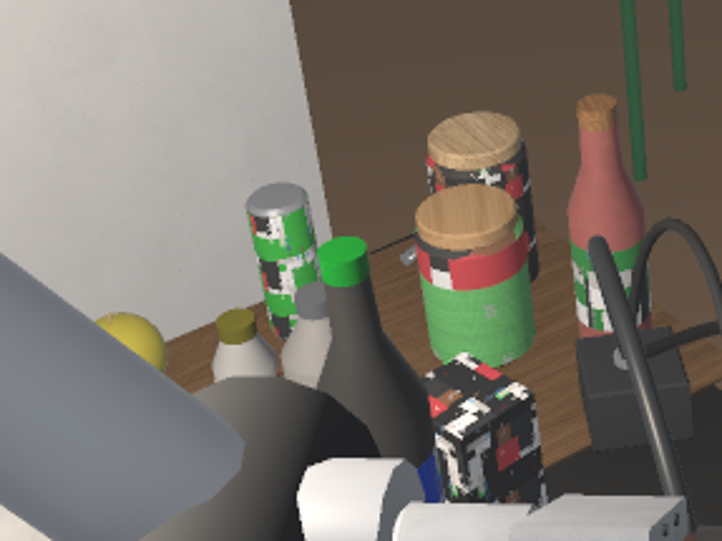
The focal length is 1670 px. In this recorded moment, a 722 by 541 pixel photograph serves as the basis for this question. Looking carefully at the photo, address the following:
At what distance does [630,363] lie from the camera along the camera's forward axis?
3.355ft

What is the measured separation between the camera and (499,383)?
45.57 inches

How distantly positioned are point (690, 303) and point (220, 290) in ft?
4.11

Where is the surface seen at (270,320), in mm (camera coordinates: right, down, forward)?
(-79, 44, 1467)

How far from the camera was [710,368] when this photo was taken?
1344 mm

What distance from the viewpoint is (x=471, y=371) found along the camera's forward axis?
117.4 centimetres

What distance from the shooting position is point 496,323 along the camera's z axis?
1.36 meters

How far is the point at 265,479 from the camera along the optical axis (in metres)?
0.68

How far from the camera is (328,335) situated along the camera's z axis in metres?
1.22

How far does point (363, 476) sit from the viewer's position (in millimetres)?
679

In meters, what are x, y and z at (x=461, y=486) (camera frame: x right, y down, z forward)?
(0.068, 0.146, 1.141)
